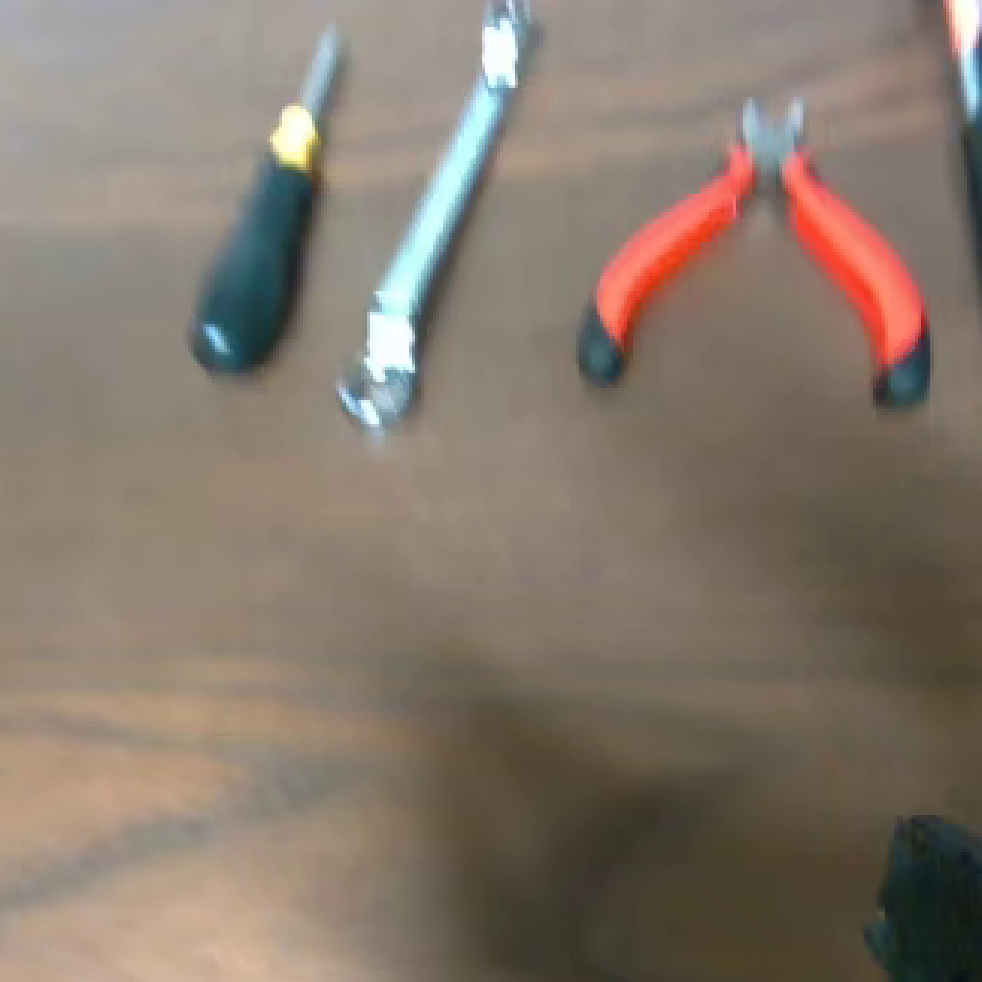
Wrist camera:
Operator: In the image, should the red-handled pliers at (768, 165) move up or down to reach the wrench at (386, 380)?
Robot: down
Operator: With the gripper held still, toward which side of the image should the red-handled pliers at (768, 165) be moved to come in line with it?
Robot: left
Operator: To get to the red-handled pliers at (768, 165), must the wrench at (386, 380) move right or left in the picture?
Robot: right
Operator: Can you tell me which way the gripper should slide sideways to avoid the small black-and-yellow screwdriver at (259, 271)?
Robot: right
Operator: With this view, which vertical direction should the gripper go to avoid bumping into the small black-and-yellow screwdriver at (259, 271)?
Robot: down
